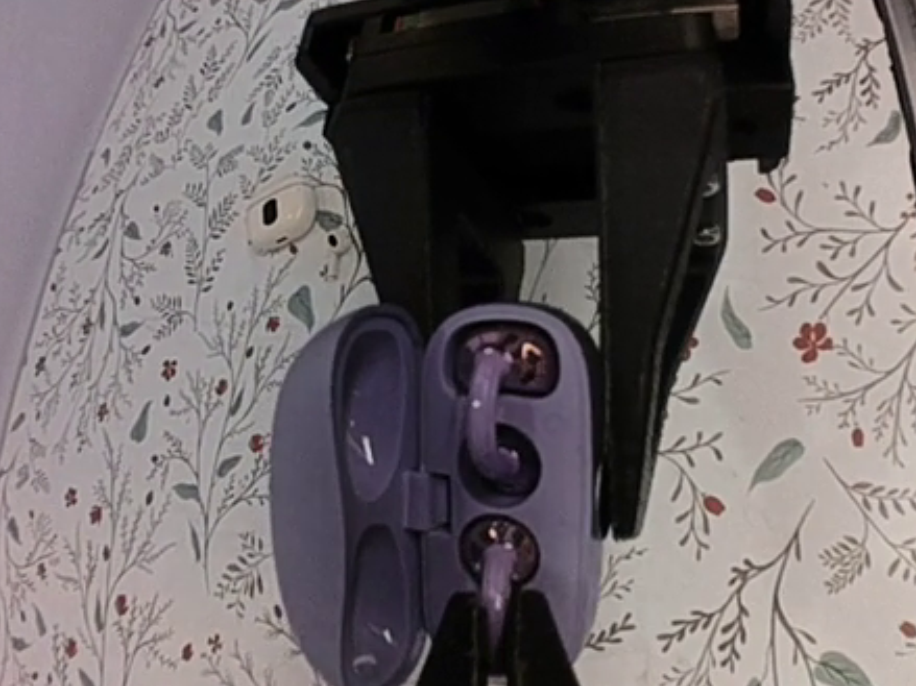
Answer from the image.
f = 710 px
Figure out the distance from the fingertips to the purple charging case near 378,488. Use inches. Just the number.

1

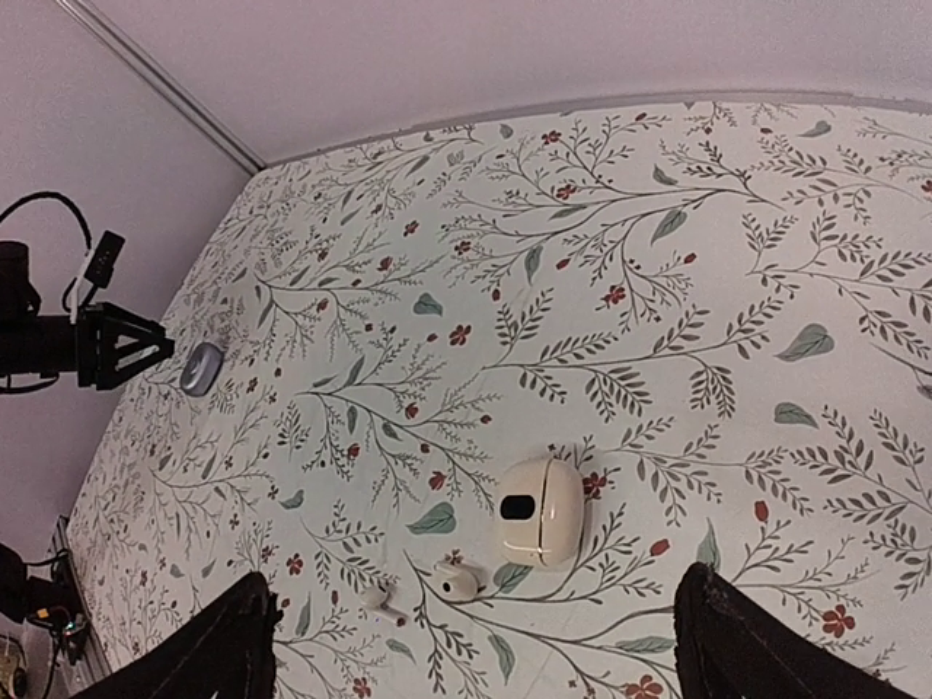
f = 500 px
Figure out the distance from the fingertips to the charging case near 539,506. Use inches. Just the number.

5

